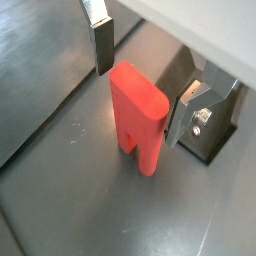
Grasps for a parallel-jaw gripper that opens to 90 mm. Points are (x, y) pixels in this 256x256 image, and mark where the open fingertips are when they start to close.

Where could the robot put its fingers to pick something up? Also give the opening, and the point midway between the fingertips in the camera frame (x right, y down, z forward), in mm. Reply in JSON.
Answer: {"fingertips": [[103, 101], [173, 136]], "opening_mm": 82, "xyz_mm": [12, -9, 166]}

